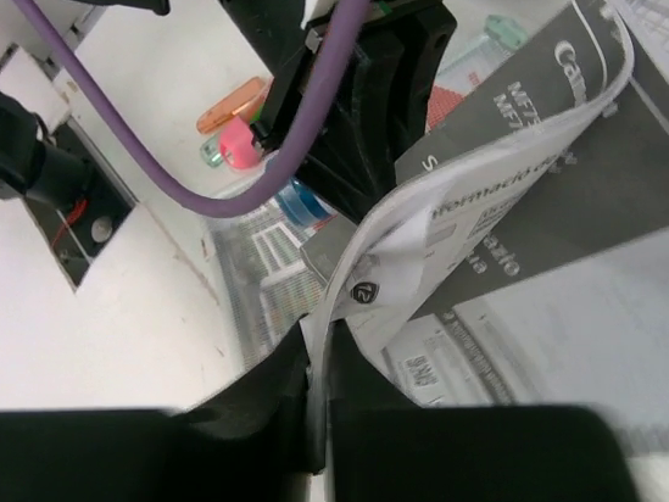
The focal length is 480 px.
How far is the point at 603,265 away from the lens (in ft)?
1.036

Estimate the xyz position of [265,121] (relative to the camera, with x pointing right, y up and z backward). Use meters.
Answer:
(-0.035, 0.066, -0.248)

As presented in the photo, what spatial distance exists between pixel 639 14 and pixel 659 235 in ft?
0.554

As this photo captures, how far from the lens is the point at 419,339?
13.79 inches

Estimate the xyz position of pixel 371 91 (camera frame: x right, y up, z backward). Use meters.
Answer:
(0.015, 0.067, -0.203)

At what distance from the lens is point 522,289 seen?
330 millimetres

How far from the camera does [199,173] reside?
494mm

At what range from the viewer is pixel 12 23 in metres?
0.700

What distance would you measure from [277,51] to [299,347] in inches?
6.73

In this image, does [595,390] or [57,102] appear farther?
[57,102]

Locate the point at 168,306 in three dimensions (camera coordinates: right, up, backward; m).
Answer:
(-0.161, -0.054, -0.468)

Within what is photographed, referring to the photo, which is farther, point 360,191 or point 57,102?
point 57,102

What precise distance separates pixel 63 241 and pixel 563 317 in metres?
0.531

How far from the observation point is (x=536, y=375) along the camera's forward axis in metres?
0.318

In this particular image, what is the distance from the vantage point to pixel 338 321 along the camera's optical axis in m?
0.134

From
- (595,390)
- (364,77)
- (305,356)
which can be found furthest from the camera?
(595,390)

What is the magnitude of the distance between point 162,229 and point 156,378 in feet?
0.488

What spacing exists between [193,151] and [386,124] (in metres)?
0.325

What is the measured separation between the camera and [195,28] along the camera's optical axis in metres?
0.553

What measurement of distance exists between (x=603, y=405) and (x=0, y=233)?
692mm

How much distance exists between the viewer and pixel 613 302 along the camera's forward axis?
309mm

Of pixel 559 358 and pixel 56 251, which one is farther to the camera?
pixel 56 251

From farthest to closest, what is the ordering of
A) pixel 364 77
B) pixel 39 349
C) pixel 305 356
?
pixel 39 349 → pixel 364 77 → pixel 305 356
